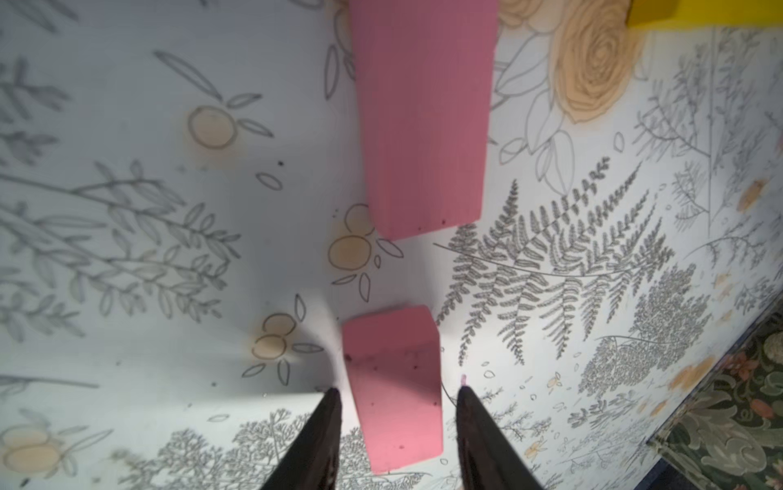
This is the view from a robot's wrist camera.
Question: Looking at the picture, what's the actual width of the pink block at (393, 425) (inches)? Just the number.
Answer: 1.1

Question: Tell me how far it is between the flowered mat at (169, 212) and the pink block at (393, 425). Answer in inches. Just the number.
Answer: 3.5

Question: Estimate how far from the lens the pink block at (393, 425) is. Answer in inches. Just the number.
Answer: 3.7

